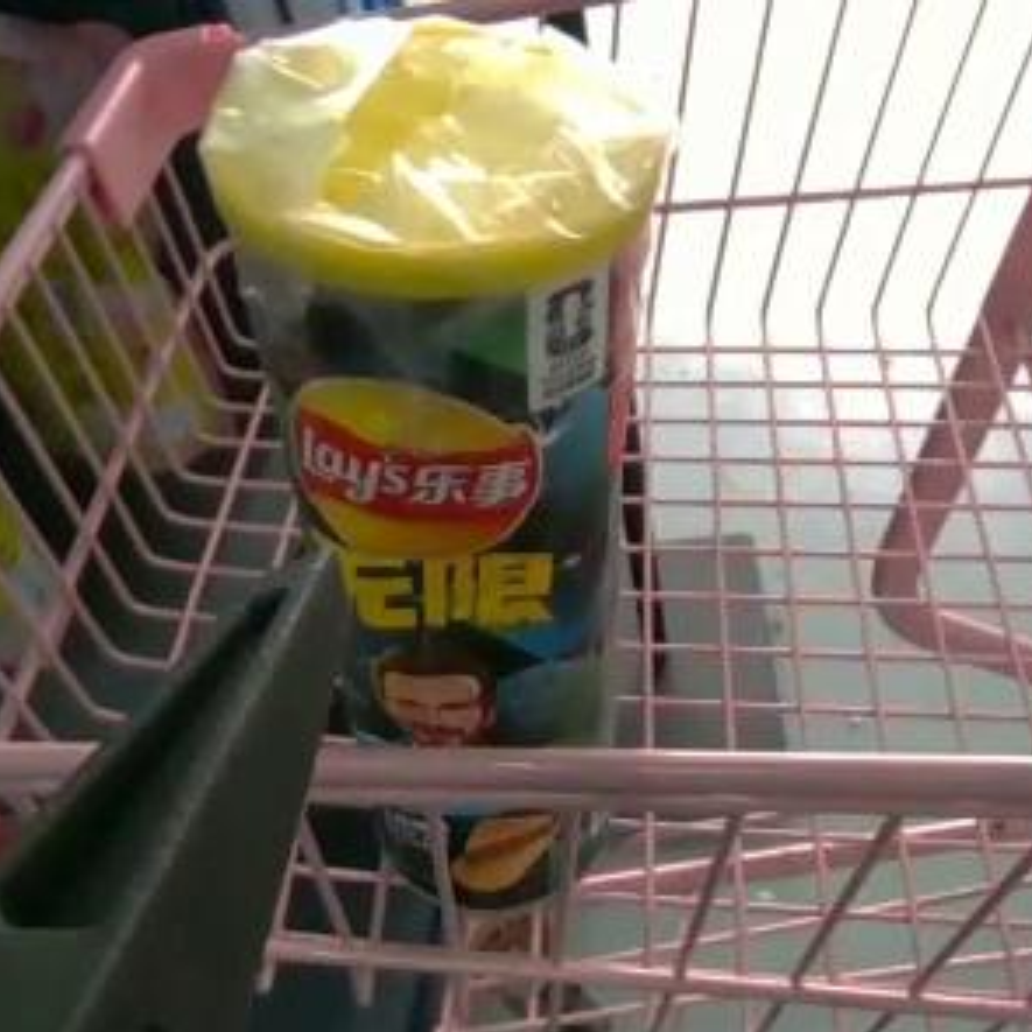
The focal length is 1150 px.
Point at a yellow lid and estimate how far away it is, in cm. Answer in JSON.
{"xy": [432, 152], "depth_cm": 15.8}
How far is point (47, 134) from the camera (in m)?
0.46
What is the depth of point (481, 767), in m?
0.18
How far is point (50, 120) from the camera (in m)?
0.45
